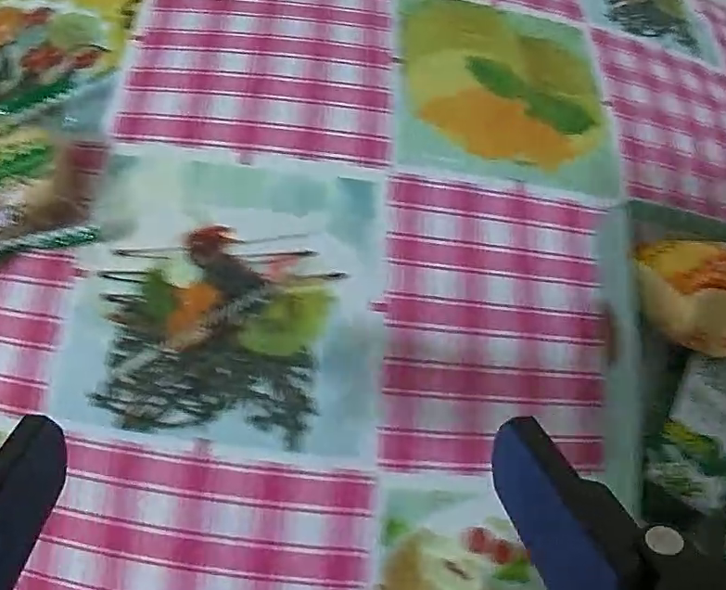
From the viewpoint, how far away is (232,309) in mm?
211

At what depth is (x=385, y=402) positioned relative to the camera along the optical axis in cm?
20.9

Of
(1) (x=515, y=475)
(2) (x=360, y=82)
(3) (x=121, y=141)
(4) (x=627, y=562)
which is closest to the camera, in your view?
(4) (x=627, y=562)

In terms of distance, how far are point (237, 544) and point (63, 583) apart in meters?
0.065

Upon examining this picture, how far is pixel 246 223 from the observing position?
225 mm

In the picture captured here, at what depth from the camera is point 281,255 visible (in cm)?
22.2

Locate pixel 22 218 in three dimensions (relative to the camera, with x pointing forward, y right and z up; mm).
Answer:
(189, -130, 29)

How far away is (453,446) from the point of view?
8.13 inches

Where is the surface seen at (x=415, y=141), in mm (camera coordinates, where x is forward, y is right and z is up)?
(249, 25, 68)

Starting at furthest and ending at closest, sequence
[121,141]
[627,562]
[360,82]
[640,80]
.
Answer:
[640,80]
[360,82]
[121,141]
[627,562]

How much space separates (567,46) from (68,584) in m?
0.351

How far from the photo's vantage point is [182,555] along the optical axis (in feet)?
0.575

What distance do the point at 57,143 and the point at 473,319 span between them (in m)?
0.184

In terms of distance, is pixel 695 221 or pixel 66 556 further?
pixel 695 221

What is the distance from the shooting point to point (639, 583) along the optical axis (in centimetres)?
7.0

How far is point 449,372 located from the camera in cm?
21.7

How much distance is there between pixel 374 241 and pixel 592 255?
0.103 m

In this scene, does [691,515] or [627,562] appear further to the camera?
[691,515]

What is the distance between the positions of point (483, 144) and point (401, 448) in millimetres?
141

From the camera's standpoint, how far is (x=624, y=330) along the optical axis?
0.682ft

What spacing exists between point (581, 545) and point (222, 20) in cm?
26.9

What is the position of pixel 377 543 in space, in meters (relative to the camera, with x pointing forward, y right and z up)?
(0.189, 0.007, -0.088)
